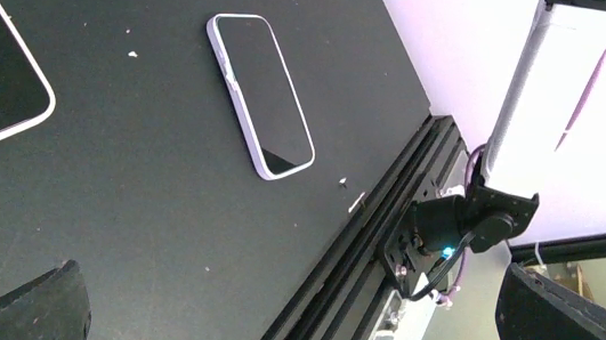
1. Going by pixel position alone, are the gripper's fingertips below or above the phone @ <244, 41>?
below
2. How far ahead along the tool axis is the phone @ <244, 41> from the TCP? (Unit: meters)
0.328 m
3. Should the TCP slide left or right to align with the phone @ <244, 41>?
left
